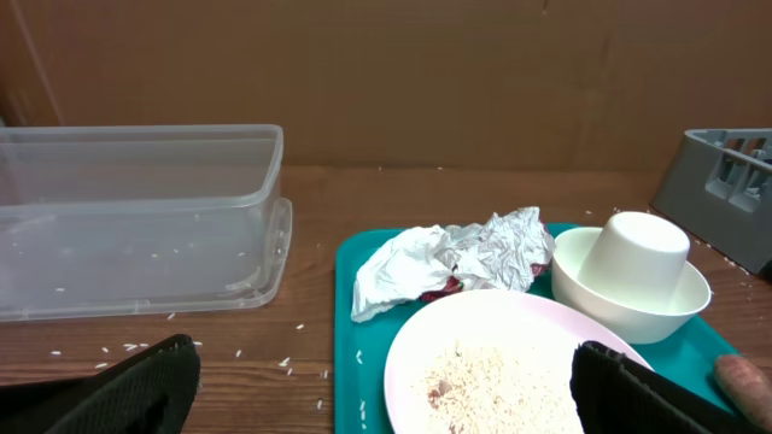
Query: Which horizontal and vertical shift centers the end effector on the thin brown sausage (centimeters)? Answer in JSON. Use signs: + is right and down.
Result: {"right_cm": 24.1, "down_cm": 14.3}
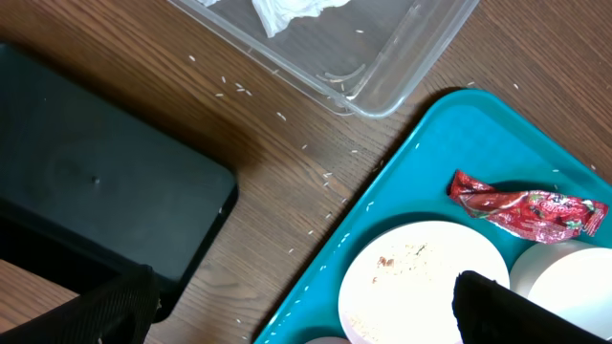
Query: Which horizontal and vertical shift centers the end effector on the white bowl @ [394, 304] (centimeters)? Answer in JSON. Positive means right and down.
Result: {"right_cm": 9.9, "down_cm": 21.6}
